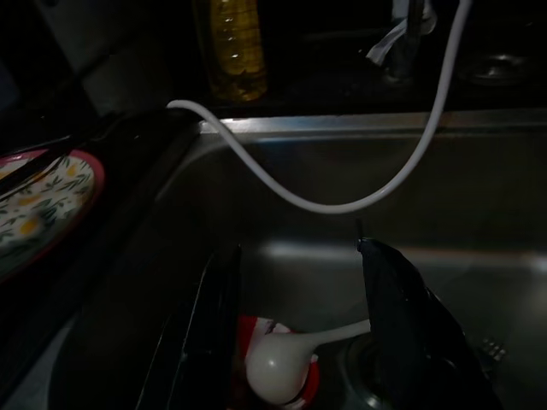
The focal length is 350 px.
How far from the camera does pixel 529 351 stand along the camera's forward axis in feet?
1.220

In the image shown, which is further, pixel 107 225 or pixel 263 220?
pixel 263 220

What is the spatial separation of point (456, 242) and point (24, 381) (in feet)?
1.512

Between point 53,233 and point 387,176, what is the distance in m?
0.345

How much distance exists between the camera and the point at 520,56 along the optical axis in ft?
1.268

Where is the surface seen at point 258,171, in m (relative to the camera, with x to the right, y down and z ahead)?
(-0.017, -0.032, 0.407)

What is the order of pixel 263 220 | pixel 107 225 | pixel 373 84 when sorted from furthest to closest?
pixel 263 220
pixel 373 84
pixel 107 225

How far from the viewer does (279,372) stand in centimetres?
33.8

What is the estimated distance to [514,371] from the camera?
0.361m

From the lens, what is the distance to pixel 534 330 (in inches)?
15.17

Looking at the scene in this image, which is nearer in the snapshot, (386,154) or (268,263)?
(386,154)

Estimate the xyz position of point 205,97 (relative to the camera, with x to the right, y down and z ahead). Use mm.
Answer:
(-89, -134, 457)

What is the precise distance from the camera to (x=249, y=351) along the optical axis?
37.9cm

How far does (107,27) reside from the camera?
1.212 feet

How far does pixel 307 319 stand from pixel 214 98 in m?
0.311

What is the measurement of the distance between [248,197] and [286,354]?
0.645 ft

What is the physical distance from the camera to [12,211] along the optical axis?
30.2 cm
